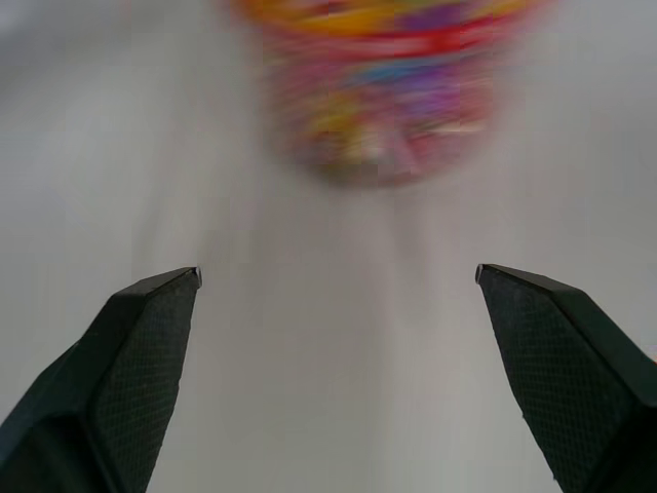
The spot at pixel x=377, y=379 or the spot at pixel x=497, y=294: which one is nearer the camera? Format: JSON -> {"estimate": "spot at pixel x=497, y=294"}
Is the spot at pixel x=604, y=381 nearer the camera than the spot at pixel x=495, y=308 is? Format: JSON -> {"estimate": true}
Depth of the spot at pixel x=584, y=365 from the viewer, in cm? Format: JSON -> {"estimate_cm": 6}
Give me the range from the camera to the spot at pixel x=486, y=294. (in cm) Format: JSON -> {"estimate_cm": 10}
